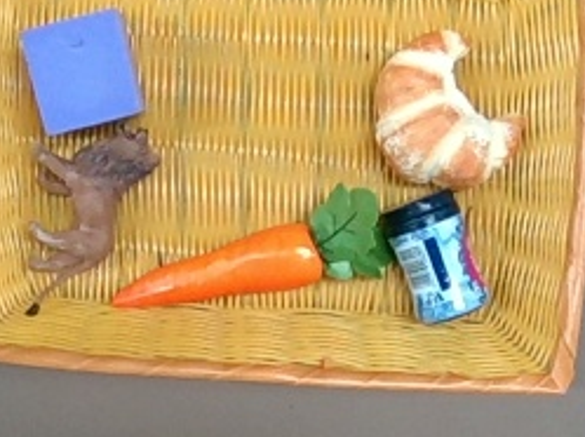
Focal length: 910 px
**To pick up the purple cube, how wide is it across?**
around 6.0 cm

**What is the longest dimension of the small can?**
around 7.8 cm

**How wide does the small can measure?**
around 4.2 cm

**Now find how far the yellow basket at pixel <269, 3> is from the croissant at pixel <435, 137>.**
around 13.9 cm

**How far is the purple cube at pixel <81, 62> away from the carrot at pixel <278, 259>?**
around 17.0 cm

